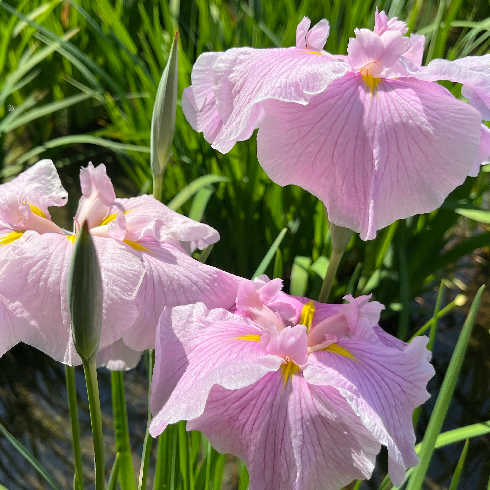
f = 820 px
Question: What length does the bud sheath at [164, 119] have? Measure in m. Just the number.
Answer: 0.076

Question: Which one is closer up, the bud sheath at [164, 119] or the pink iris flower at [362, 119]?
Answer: pink iris flower

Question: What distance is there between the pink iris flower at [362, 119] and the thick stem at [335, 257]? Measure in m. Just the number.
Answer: 0.060

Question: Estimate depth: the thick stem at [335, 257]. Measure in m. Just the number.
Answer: 0.343

